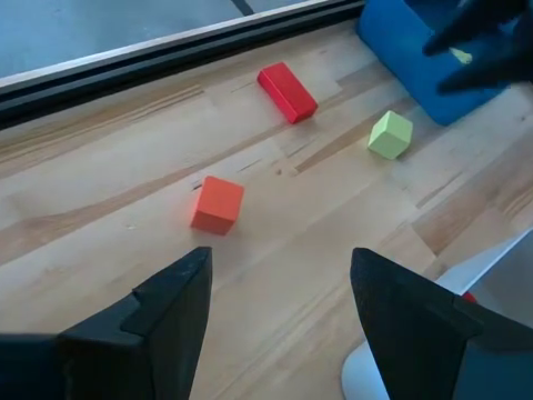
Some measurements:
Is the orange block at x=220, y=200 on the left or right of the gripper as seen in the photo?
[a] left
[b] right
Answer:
a
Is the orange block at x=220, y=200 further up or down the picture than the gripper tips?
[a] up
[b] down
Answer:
a
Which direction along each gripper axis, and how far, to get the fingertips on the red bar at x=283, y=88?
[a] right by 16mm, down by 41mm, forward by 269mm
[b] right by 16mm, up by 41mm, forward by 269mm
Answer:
b
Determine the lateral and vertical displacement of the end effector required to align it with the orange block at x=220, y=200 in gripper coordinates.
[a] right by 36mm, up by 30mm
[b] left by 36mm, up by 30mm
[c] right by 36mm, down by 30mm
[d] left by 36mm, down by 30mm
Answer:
d
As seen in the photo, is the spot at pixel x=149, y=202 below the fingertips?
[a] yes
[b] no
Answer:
b
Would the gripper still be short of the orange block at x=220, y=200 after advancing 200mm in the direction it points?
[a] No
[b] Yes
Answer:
a
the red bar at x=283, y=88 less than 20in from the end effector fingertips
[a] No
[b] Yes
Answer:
b
